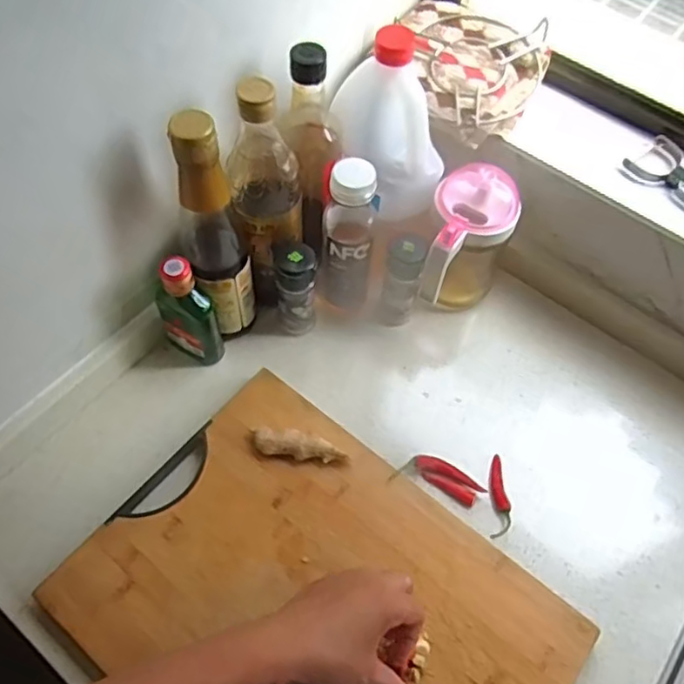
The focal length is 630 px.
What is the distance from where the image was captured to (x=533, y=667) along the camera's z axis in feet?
1.626

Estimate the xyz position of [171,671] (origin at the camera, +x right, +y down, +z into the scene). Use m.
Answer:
(-0.098, 0.189, 0.360)

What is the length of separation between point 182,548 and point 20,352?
0.724 feet

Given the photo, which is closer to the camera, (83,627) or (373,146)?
(83,627)

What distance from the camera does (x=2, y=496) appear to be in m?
0.563

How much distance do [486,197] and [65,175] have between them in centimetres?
37.9

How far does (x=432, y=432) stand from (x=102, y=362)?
12.86 inches

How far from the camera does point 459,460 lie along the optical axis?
0.597 meters

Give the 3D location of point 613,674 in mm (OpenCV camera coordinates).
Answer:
(223, 273, 514)

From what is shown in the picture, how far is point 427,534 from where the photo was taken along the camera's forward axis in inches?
21.50

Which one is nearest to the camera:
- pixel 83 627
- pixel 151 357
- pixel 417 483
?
pixel 83 627

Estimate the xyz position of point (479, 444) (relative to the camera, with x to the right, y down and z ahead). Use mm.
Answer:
(134, 100, 612)

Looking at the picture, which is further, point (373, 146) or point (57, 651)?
point (373, 146)

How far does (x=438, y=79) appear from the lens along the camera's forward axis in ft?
2.110

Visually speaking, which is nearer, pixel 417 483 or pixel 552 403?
pixel 417 483

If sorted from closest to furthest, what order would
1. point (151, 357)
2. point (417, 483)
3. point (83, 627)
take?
1. point (83, 627)
2. point (417, 483)
3. point (151, 357)

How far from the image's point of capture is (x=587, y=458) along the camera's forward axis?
615 mm

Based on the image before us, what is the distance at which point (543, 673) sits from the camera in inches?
19.45

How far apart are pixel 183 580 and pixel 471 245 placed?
0.392m

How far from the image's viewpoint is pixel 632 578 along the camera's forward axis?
0.554 metres

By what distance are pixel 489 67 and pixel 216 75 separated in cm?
28.0

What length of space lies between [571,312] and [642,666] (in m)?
0.349

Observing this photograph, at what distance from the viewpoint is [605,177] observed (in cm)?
61.2
